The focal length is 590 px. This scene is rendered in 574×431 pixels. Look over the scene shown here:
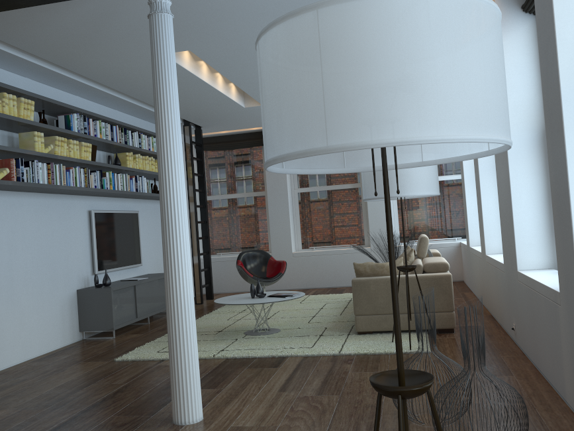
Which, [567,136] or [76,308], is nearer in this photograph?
[567,136]

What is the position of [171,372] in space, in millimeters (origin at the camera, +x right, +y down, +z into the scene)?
(-731, 991, 3715)

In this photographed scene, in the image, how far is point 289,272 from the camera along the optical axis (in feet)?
35.4

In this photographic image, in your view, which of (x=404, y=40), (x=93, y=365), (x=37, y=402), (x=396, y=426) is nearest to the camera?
(x=404, y=40)

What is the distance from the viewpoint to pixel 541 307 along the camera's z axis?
4017 millimetres

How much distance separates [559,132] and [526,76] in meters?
1.84

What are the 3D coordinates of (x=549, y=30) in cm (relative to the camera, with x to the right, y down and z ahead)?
(145, -102, 323)

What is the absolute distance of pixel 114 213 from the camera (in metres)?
7.95

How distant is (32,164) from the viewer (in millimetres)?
5781

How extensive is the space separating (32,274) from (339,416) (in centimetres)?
403

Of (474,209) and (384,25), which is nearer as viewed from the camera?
(384,25)

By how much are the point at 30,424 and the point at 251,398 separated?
4.84ft

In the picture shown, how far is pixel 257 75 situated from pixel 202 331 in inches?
122

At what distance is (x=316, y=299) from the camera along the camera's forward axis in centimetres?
904

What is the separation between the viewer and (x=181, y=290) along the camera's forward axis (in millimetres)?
3691

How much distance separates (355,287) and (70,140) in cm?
353

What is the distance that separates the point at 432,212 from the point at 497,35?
9318 millimetres

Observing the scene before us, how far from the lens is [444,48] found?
4.52ft

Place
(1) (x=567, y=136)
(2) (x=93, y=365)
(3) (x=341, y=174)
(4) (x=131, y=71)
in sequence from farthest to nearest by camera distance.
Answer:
(3) (x=341, y=174), (4) (x=131, y=71), (2) (x=93, y=365), (1) (x=567, y=136)

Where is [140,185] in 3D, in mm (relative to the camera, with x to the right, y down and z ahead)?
(-2037, -418, 8129)

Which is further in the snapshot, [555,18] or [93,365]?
[93,365]

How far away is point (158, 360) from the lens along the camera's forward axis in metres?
5.60

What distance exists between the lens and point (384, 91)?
1362 mm
